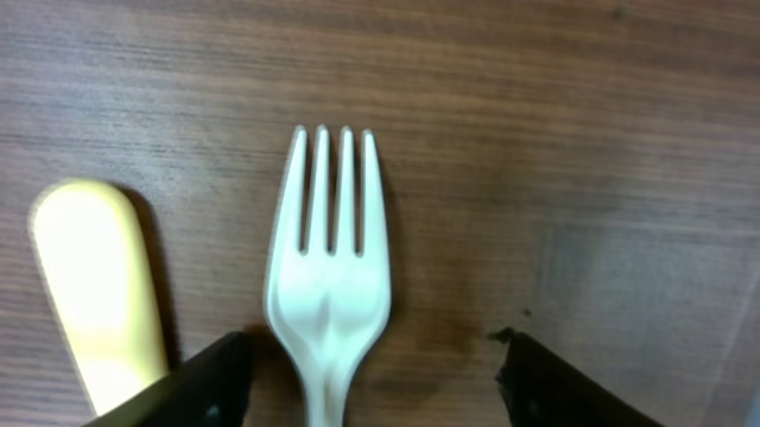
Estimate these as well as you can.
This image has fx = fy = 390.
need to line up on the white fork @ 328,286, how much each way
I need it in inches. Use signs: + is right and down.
-0.5, -0.5
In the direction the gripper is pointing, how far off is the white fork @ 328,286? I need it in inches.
0.3
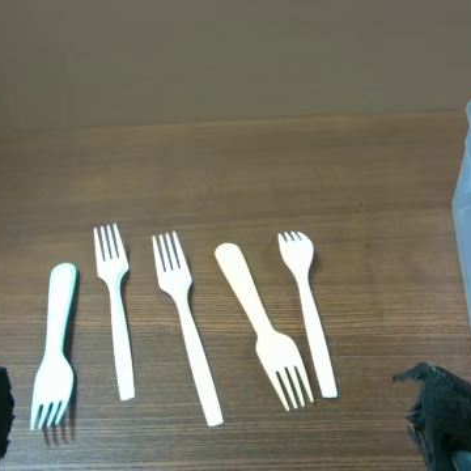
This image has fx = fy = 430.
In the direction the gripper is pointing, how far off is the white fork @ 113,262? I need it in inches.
10.1
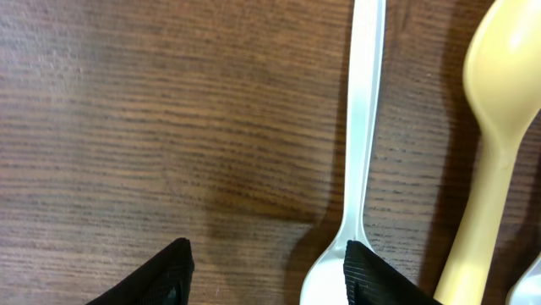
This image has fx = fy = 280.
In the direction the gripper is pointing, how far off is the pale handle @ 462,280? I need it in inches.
0.2
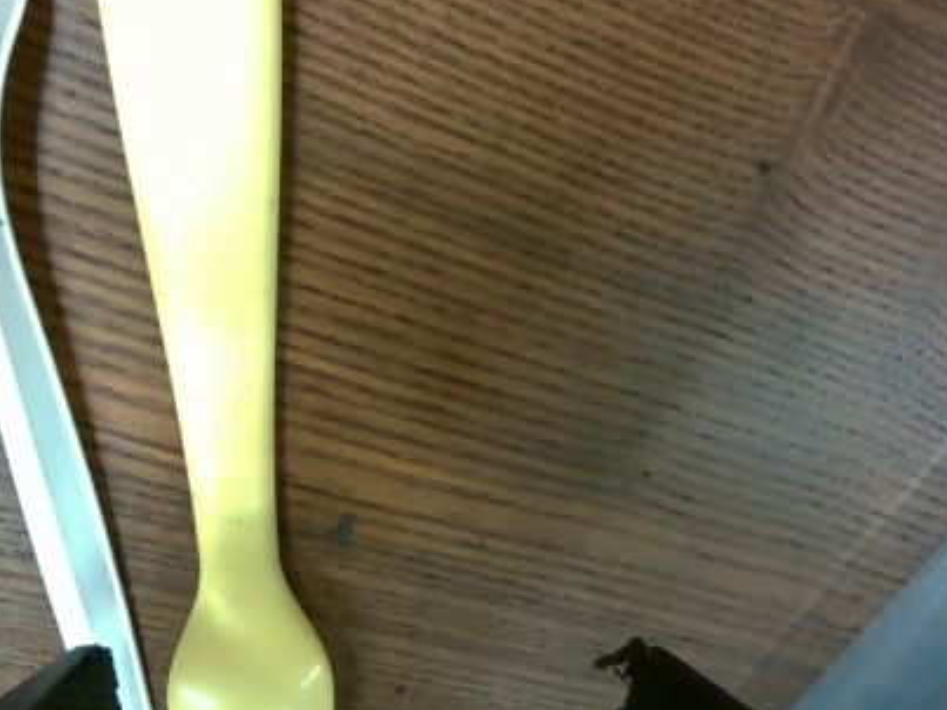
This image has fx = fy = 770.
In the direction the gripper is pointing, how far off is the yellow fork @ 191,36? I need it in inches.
1.4
